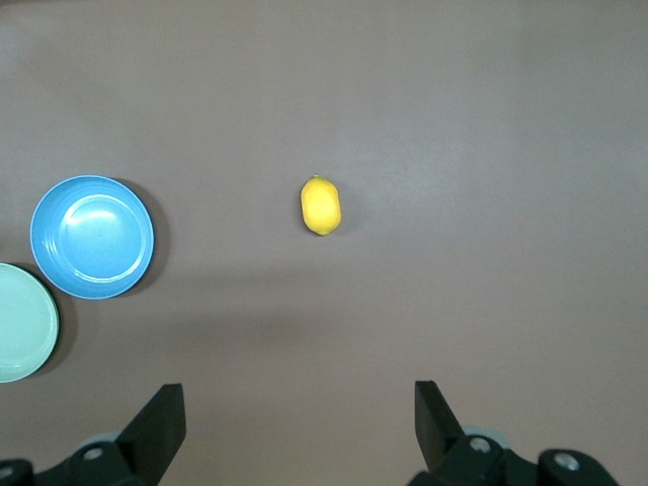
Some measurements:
[INFO] distance from camera to the spot at (x=447, y=261): 636mm
[INFO] the spot at (x=133, y=188) observed depth: 639mm
[INFO] lens-to-spot at (x=198, y=248) distance: 644mm
